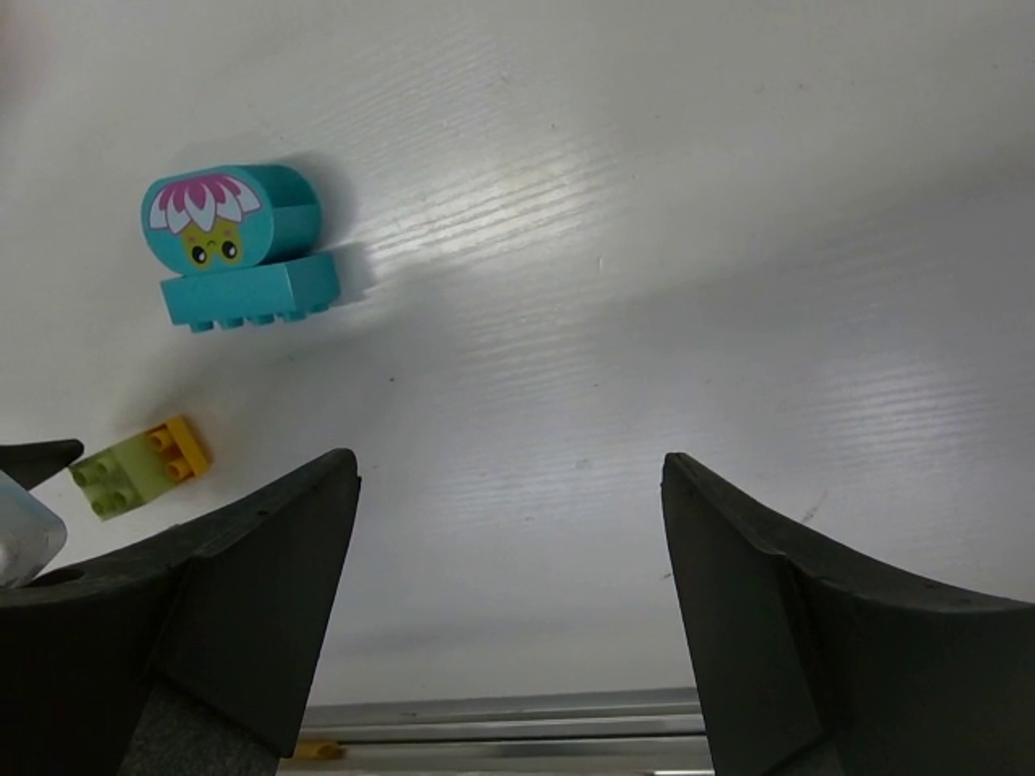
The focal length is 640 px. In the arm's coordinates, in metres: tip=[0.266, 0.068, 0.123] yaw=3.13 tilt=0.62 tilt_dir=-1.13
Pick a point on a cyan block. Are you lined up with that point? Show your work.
Cyan block: at (296, 290)
Going straight down, the gripper lands at: (603, 348)
Error right in the picture ≈ -0.115 m
Error up in the picture ≈ 0.023 m
Picture right, in the arm's axes = (cos(yaw), sin(yaw)) = (cos(3.13), sin(3.13)) = (-1.000, 0.012)
Picture up, in the arm's axes = (-sin(yaw), cos(yaw)) = (-0.012, -1.000)
Move = error right · picture right + error up · picture up = -0.115 · (-1.000, 0.012) + 0.023 · (-0.012, -1.000) = (0.115, -0.024) m
Goal = tip + move = (0.266, 0.068) + (0.115, -0.024) = (0.381, 0.044) m
Length of the move = √(0.115² + (-0.024)²) = 0.117 m
Lined up (within 0.02 m)? 0.117 ≥ 0.02, so no
